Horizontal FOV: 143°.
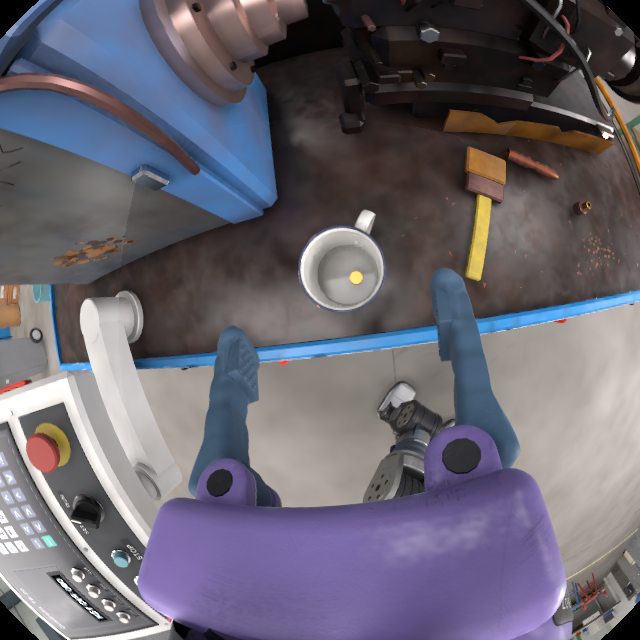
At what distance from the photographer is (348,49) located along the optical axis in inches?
8.44

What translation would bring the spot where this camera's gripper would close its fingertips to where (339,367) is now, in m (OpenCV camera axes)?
(0.079, 0.215, 1.008)

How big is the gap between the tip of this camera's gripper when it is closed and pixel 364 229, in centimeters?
15.1

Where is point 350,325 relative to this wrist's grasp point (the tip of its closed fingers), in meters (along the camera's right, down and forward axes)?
(0.030, 0.007, 0.196)

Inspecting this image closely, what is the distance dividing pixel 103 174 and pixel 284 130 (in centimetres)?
28.5

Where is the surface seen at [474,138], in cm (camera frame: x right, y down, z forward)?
(23.3, -27.4, 26.9)

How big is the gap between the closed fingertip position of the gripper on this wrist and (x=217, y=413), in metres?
0.08

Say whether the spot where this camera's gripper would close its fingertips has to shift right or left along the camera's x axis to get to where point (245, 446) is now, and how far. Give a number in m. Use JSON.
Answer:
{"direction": "left", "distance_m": 0.038}

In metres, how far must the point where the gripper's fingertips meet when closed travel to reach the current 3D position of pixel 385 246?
0.21

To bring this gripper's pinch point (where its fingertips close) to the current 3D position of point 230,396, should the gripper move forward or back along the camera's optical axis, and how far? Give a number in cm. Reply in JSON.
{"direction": "back", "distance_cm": 3.7}

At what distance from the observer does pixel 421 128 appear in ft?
0.93

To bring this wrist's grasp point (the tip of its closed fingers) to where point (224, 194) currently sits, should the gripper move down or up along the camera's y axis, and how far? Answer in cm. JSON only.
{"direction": "up", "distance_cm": 13.7}

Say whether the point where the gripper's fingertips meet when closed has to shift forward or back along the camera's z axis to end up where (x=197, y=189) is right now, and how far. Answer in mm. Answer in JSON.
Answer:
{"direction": "forward", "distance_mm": 81}

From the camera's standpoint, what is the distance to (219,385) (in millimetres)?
103

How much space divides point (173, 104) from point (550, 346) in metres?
1.54

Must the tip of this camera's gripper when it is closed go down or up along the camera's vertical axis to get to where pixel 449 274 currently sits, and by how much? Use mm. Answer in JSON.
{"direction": "up", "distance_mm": 21}

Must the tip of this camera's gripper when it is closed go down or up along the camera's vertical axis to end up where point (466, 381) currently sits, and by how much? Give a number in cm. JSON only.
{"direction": "down", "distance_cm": 1.8}

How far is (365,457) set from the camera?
1.16 m

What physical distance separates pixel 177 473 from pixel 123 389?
180mm

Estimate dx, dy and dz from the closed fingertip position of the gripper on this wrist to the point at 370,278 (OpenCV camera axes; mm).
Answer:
(55, -52, 183)
